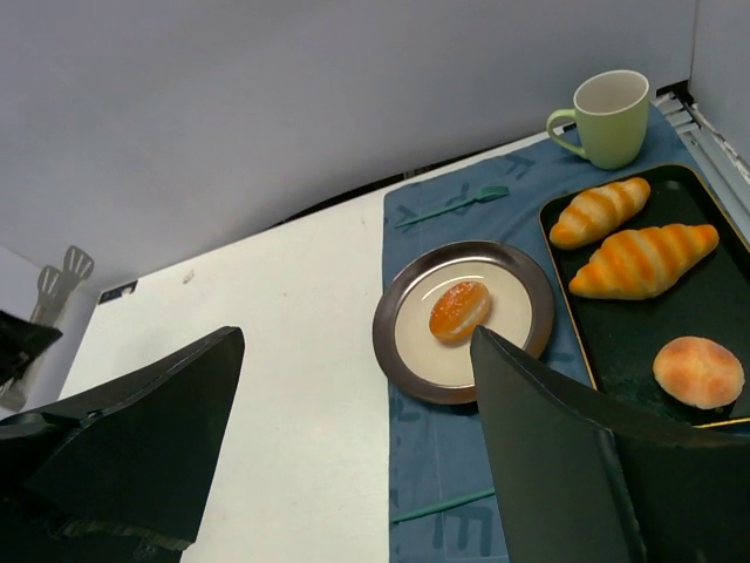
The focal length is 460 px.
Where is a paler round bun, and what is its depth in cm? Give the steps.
Position in the image: (699, 371)
Opposite edges: (682, 403), (716, 342)
Apparent size = sqrt((716 - 682)**2 + (403 - 342)**2) = 70 px
True size ~ 6.3 cm
Distance from the camera = focal length * true size / apparent size = 460 * 6.3 / 70 = 41.4 cm
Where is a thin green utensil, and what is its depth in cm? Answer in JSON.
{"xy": [491, 192], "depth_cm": 67.3}
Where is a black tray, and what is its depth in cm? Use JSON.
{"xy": [656, 319], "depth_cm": 47.6}
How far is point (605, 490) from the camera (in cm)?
6.8
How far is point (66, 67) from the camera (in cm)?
63.8
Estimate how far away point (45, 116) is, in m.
0.693
